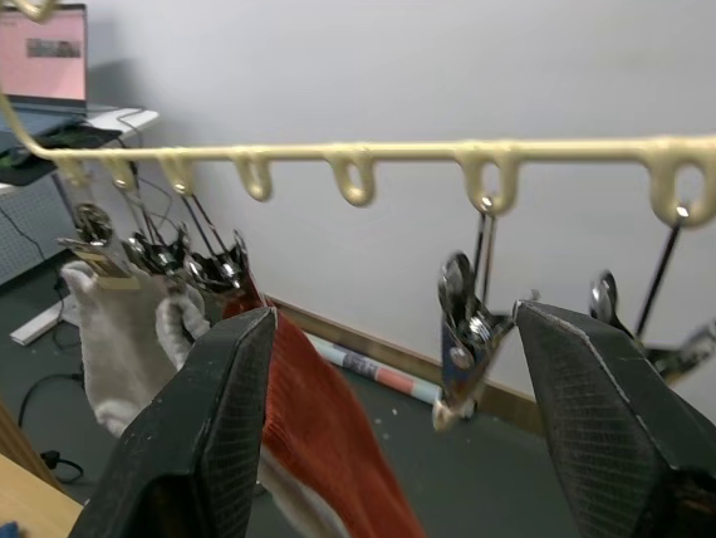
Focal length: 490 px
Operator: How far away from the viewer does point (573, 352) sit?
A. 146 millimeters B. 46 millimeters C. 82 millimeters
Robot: C
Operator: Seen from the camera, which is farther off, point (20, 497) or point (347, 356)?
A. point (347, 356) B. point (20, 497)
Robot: A
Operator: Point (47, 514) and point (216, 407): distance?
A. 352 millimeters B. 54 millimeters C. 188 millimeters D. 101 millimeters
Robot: A
